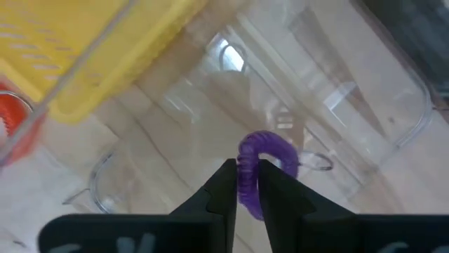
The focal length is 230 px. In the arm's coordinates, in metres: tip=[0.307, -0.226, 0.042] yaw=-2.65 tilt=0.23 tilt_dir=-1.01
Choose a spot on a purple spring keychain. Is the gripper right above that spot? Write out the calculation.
Purple spring keychain: pixel (248, 164)
Spot straight below the gripper: (247, 166)
Gap right in the picture: about 0.000 m
Gap up in the picture: about 0.002 m
Picture right, in the arm's axes = (cos(yaw), sin(yaw)) = (cos(-2.65), sin(-2.65)) = (-0.882, -0.472)
Picture up, in the arm's axes = (-sin(yaw), cos(yaw)) = (0.472, -0.882)
Move = gap right * picture right + gap up * picture up = 0.000 * (-0.882, -0.472) + 0.002 * (0.472, -0.882) = (0.001, -0.002) m
Goal = tip + move = (0.307, -0.226) + (0.001, -0.002) = (0.308, -0.228) m
Distance to move = sqrt(0.001^2 + (-0.002)^2) = 0.002 m
Lined up (within 0.02 m)? 0.002 < 0.02, so yes
